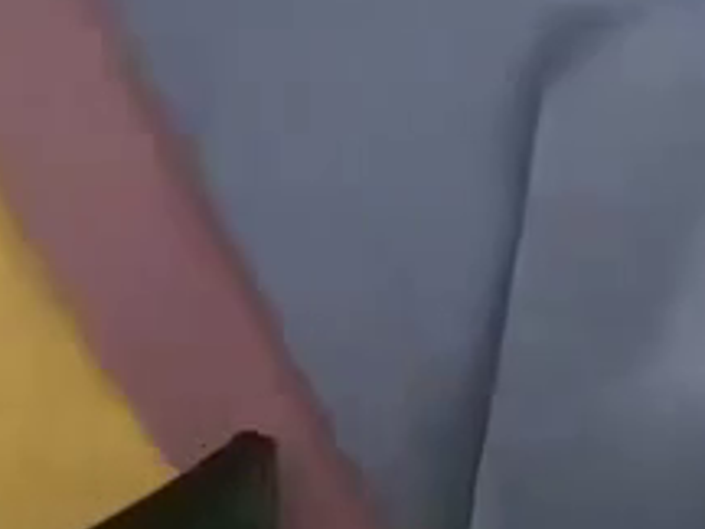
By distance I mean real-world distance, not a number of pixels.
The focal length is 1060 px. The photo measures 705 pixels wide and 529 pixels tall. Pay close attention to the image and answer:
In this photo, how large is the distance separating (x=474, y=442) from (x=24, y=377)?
1.83 inches

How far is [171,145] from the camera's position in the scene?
0.394 ft

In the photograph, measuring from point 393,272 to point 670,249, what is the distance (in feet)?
0.10

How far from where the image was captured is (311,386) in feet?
0.36

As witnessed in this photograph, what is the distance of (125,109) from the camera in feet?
0.40

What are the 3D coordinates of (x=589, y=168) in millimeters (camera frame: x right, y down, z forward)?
(26, -11, 115)

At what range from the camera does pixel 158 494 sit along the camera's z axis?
3.53 inches

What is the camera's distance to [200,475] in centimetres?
9.3

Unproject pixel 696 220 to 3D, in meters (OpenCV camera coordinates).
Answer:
(0.037, -0.005, 0.112)

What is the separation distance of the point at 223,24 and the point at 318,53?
0.038ft

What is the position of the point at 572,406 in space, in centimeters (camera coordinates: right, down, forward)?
(2.3, 1.4, 10.6)

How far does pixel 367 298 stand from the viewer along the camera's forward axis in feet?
0.37

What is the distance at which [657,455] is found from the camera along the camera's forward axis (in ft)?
0.34

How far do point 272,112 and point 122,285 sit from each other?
2.5 centimetres

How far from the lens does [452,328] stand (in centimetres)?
11.0

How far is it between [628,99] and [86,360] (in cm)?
6.5

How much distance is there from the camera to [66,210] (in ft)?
0.39
